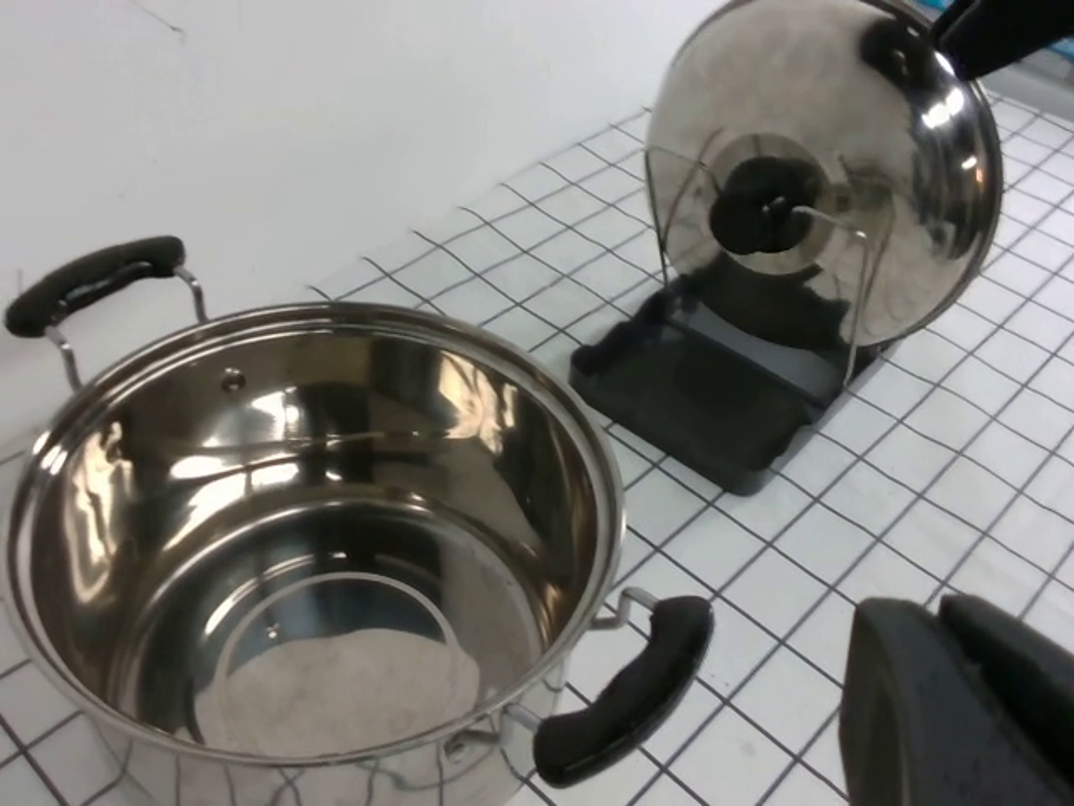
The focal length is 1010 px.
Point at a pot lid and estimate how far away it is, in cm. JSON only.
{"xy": [848, 141], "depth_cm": 50.4}
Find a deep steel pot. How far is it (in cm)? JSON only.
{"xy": [304, 523], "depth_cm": 51.1}
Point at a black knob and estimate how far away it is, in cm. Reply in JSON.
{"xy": [764, 202], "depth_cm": 53.4}
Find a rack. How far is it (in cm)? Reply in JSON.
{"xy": [705, 378], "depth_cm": 64.5}
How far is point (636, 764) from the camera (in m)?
0.469
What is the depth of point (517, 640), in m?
0.473
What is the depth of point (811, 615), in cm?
53.6
